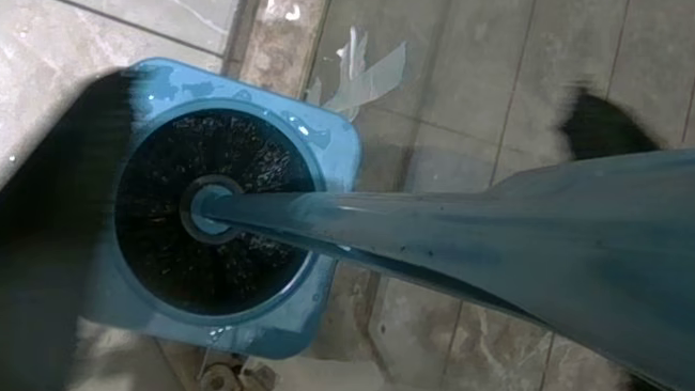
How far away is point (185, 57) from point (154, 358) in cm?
18.5

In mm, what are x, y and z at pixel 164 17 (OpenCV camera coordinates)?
(-113, -110, 407)

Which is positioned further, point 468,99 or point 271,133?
point 468,99

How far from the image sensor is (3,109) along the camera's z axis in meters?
0.37

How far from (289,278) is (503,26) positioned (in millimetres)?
290

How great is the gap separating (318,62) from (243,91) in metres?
0.15

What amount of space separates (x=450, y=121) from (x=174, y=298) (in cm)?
26.4

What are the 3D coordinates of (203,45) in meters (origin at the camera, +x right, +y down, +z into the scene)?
(-0.091, -0.094, 0.417)

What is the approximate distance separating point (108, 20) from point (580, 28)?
0.33 m

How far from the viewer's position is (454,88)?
1.521 ft

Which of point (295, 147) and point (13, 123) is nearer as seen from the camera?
point (295, 147)

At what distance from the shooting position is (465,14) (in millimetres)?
464

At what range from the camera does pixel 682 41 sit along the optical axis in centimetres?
54.9

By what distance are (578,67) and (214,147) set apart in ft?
1.11

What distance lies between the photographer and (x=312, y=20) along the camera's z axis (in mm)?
397

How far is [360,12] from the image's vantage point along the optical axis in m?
0.41

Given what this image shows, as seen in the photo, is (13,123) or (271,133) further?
(13,123)

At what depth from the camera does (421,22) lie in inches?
17.68

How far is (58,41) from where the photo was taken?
0.38 metres

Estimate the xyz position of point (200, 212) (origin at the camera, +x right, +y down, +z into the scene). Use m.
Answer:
(-0.055, 0.006, 0.253)

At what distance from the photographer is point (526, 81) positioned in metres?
0.49
